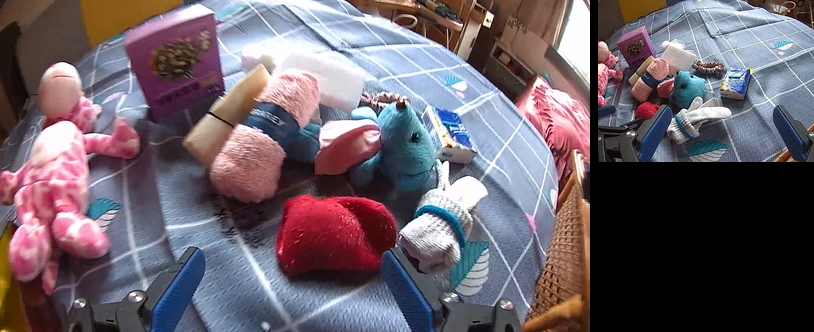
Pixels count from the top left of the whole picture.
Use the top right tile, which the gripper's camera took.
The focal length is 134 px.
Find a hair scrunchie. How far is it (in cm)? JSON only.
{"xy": [709, 66], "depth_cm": 35.6}
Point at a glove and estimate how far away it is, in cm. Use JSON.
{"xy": [699, 118], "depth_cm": 20.9}
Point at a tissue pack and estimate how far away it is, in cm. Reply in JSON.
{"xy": [736, 82], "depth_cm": 27.8}
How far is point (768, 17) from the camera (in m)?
0.559
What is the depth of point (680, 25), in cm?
58.4
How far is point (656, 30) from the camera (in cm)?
62.9
